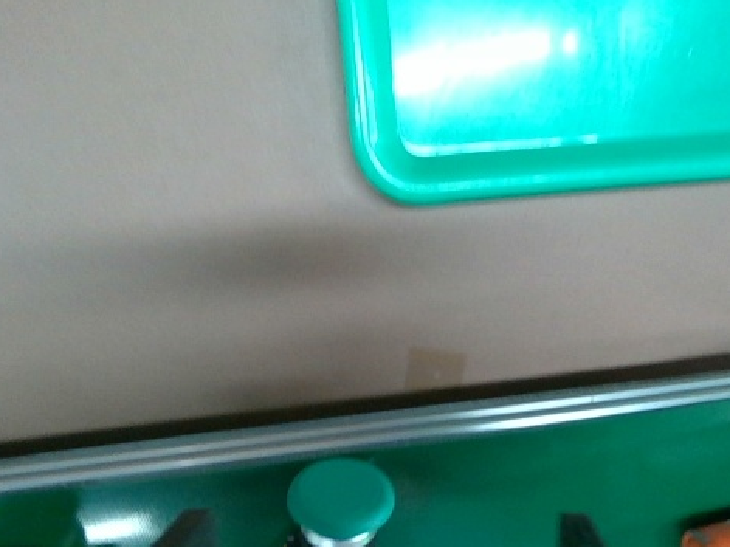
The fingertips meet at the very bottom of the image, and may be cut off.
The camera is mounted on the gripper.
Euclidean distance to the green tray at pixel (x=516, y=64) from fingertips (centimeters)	21.1
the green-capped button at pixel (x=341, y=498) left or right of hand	left
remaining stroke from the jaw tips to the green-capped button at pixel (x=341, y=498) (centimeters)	6.2
